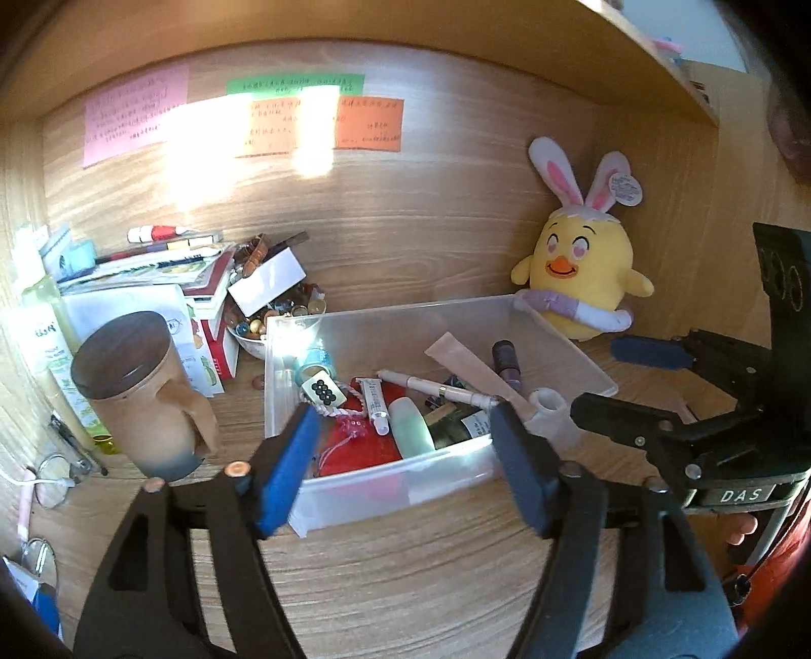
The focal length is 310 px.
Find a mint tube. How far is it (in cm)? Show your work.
Position in the image: (412, 425)
Edges: (392, 435), (424, 422)
Size in the image = √((424 − 392)² + (435 − 422)²) = 35 px
Physical size ≈ 2.5 cm
Distance = focal length × physical size / size in the image = 310 × 2.5 / 35 = 22.1 cm
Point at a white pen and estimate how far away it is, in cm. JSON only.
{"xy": [435, 388], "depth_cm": 25.2}
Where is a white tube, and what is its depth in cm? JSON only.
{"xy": [373, 405], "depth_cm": 23.8}
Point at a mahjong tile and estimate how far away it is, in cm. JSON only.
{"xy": [323, 389], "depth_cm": 25.2}
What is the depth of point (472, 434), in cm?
20.9
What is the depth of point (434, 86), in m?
0.275
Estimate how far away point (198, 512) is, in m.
0.058
